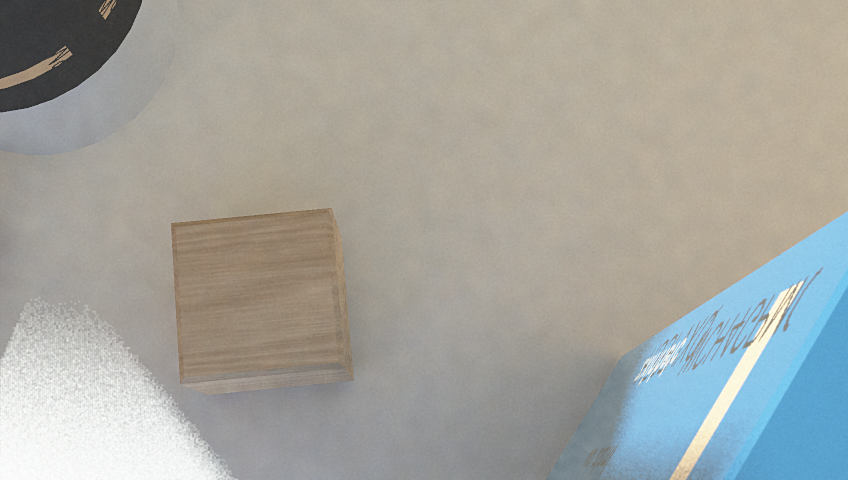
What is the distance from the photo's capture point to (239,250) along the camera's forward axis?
0.29 metres

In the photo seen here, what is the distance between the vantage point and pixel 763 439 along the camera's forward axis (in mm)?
128

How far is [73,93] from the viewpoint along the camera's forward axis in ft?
1.00

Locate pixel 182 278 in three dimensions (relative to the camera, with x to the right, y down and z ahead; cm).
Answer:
(-5.8, 0.9, 29.3)

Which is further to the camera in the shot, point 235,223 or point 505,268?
point 505,268

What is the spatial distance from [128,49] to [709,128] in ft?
0.52

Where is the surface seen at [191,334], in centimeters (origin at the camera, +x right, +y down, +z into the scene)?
(-5.6, 2.3, 29.0)

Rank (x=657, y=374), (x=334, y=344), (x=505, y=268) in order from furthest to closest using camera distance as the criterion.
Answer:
1. (x=505, y=268)
2. (x=334, y=344)
3. (x=657, y=374)

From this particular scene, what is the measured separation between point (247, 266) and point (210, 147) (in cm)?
5.9

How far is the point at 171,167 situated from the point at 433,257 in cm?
7.8

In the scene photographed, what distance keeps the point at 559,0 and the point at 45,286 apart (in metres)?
0.17

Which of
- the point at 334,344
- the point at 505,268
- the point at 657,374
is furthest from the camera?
the point at 505,268

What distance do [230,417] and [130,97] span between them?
0.298ft

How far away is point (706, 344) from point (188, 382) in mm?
139

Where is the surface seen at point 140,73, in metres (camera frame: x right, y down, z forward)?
(-0.076, -0.045, 0.326)

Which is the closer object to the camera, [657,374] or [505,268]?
[657,374]

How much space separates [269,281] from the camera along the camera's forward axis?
293mm

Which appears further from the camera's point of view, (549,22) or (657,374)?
(549,22)

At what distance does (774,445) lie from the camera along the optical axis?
0.13 meters

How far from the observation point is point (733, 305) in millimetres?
194

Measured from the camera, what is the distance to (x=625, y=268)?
333 millimetres

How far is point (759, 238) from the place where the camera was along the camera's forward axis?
0.34 meters

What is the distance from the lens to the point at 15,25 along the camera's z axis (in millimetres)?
260
